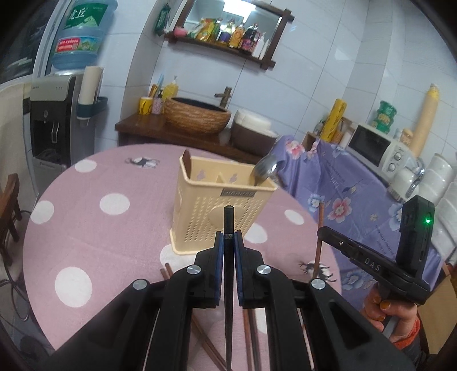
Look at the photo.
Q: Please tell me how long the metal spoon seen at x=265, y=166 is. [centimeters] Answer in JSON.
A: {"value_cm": 5.3}
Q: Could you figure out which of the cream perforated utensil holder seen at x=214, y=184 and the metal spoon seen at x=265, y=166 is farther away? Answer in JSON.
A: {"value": "metal spoon"}
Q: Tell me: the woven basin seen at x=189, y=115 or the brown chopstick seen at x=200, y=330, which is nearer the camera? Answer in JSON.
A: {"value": "brown chopstick"}
